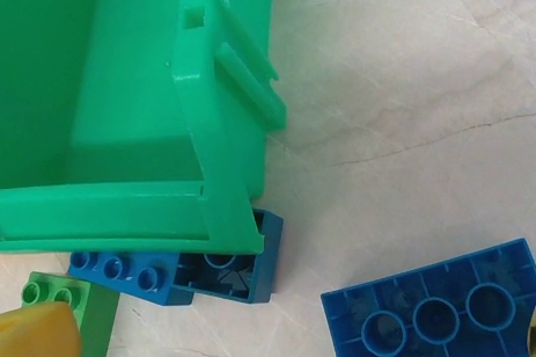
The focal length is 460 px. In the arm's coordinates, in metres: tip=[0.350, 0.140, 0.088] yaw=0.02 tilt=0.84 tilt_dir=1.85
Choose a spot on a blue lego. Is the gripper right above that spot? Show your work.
Blue lego: pixel (452, 319)
Going straight down, the gripper lands at: (350, 323)
Error right in the picture ≈ 0.030 m
Error up in the picture ≈ 0.001 m
Picture right, in the arm's axes = (cos(yaw), sin(yaw)) = (cos(0.02), sin(0.02)) = (1.000, 0.020)
Picture up, in the arm's axes = (-sin(yaw), cos(yaw)) = (-0.020, 1.000)
Move = error right * picture right + error up * picture up = 0.030 * (1.000, 0.020) + 0.001 * (-0.020, 1.000) = (0.030, 0.002) m
Target = tip + move = (0.350, 0.140) + (0.030, 0.002) = (0.380, 0.142) m
Length of the move = sqrt(0.030^2 + 0.002^2) = 0.030 m
Lined up (within 0.02 m)? 0.030 >= 0.02, so no
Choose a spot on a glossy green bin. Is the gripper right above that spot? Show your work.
Glossy green bin: pixel (107, 106)
Going straight down, the gripper lands at: (350, 323)
Error right in the picture ≈ -0.117 m
Error up in the picture ≈ 0.099 m
Picture right, in the arm's axes = (cos(yaw), sin(yaw)) = (cos(0.02), sin(0.02)) = (1.000, 0.020)
Picture up, in the arm's axes = (-sin(yaw), cos(yaw)) = (-0.020, 1.000)
Move = error right * picture right + error up * picture up = -0.117 * (1.000, 0.020) + 0.099 * (-0.020, 1.000) = (-0.119, 0.097) m
Target = tip + move = (0.350, 0.140) + (-0.119, 0.097) = (0.231, 0.237) m
Length of the move = sqrt((-0.119)^2 + 0.097^2) = 0.154 m
Lined up (within 0.02 m)? 0.154 >= 0.02, so no
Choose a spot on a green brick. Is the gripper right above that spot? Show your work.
Green brick: pixel (94, 303)
Going straight down, the gripper lands at: (350, 323)
Error right in the picture ≈ -0.103 m
Error up in the picture ≈ 0.008 m
Picture right, in the arm's axes = (cos(yaw), sin(yaw)) = (cos(0.02), sin(0.02)) = (1.000, 0.020)
Picture up, in the arm's axes = (-sin(yaw), cos(yaw)) = (-0.020, 1.000)
Move = error right * picture right + error up * picture up = -0.103 * (1.000, 0.020) + 0.008 * (-0.020, 1.000) = (-0.103, 0.006) m
Target = tip + move = (0.350, 0.140) + (-0.103, 0.006) = (0.247, 0.146) m
Length of the move = sqrt((-0.103)^2 + 0.006^2) = 0.103 m
Lined up (within 0.02 m)? 0.103 >= 0.02, so no
